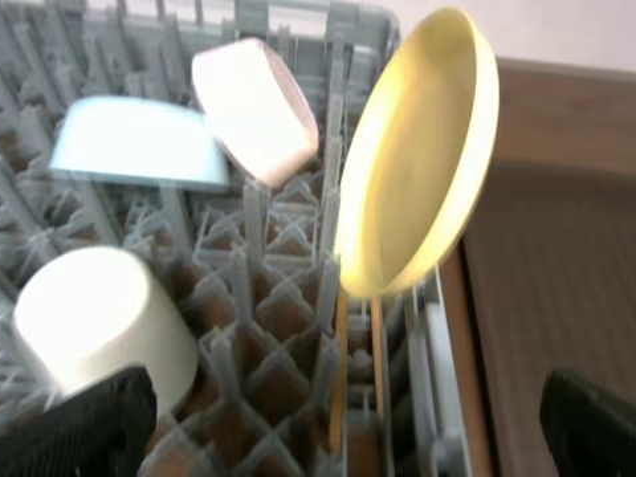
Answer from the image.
How far off is the point at <265, 134> from the plate located at <420, 153>?
110 millimetres
Tell me the distance between the camera and the plate located at <420, 153>.
291 millimetres
quick q: the point at <394, 86> under 200 millimetres from the cam?
nope
Which is closer to where the photo was taken from, the point at <39, 247> or the point at <619, 251>?
the point at <39, 247>
